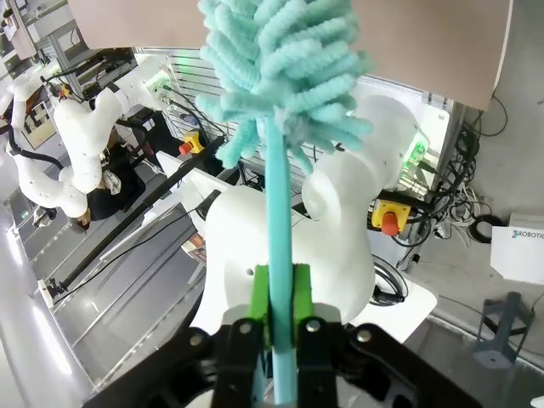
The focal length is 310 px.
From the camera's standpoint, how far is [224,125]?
37.24 inches

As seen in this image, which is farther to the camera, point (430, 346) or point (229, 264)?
point (430, 346)

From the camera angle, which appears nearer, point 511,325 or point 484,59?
point 484,59

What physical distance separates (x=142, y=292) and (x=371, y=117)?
10.603 ft

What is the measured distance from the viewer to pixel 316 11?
0.329 ft

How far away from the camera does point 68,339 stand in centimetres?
273.2

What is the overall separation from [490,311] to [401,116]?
5.385 ft

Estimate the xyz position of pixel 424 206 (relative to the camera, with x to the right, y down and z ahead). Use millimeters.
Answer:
(320, -9, 588)

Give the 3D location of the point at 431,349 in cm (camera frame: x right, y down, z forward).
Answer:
(118.2, 103.4, 189.3)

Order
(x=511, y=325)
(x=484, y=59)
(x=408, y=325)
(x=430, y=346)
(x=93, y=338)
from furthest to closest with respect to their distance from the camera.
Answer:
(x=93, y=338) > (x=430, y=346) > (x=511, y=325) > (x=408, y=325) > (x=484, y=59)

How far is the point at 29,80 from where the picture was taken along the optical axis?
5.031 ft

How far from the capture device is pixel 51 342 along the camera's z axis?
2608 millimetres

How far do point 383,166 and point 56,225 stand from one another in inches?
199.57

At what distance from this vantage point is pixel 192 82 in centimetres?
88.7

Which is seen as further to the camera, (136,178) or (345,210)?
(136,178)

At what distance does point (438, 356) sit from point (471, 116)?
172.1 cm

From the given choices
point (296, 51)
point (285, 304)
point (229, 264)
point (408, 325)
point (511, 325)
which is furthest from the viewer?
point (511, 325)

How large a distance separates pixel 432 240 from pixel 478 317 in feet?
2.545

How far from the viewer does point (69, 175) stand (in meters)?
0.987

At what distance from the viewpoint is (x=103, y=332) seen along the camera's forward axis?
2784 millimetres

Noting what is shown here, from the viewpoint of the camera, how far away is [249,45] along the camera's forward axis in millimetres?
105

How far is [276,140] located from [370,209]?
625 mm

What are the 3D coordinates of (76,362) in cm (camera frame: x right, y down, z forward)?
(-212.9, 165.7, 255.7)
